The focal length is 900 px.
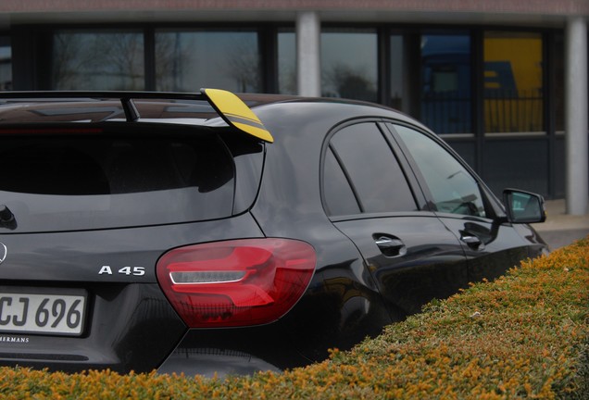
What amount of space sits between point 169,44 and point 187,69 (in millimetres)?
544

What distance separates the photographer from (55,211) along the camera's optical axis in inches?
116

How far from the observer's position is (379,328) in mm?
3191

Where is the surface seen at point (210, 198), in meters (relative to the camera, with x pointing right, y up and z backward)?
(-0.27, 0.00, -2.86)

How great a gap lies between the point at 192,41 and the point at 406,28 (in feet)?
13.1

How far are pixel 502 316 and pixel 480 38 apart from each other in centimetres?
1456

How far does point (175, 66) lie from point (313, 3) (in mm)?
3018

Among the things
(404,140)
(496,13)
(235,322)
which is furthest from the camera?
(496,13)

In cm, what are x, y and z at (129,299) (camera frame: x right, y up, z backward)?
(-51, -31, -276)

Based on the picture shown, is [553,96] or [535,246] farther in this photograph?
[553,96]

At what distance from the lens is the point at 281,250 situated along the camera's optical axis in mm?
2822

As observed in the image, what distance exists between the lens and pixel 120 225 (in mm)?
2850

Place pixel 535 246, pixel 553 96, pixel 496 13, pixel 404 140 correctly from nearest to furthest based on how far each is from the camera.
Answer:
1. pixel 404 140
2. pixel 535 246
3. pixel 496 13
4. pixel 553 96

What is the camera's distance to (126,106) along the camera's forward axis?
116 inches

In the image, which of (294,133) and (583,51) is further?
(583,51)

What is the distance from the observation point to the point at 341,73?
16.5m

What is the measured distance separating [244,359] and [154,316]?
0.31 metres

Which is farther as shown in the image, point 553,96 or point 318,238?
point 553,96

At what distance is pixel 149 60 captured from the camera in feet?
51.9

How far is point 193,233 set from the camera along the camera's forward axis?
9.19ft

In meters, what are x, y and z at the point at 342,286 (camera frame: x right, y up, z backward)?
(0.16, -0.29, -3.02)

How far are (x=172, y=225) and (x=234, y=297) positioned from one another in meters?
0.31

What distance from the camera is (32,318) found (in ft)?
9.31
